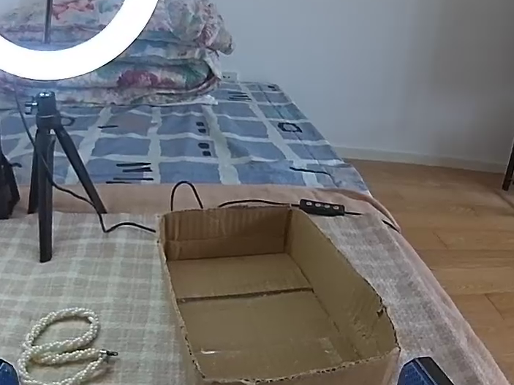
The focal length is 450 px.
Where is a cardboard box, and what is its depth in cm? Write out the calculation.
Position in the image: (284, 333)
Opposite edges: (179, 326), (370, 286)
Size in pixels = √((370 - 179)² + (326 - 286)²) = 195 px
True size ≈ 18.3 cm
Distance = focal length · true size / size in pixels = 450 · 18.3 / 195 = 42.2 cm
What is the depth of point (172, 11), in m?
1.094
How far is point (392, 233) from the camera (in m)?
0.609
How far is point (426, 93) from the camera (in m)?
1.711
